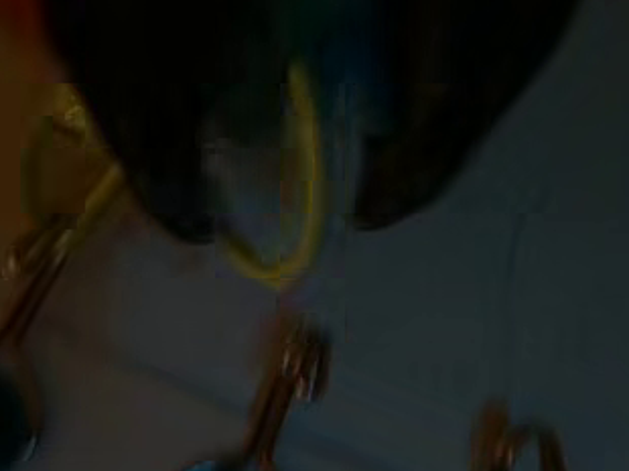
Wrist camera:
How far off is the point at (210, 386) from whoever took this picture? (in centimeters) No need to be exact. 12
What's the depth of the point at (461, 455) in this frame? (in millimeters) 132
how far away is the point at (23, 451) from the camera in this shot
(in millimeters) 116
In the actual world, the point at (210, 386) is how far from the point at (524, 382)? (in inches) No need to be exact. 2
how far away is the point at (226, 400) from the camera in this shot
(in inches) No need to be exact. 5
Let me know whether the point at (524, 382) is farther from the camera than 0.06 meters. Yes.
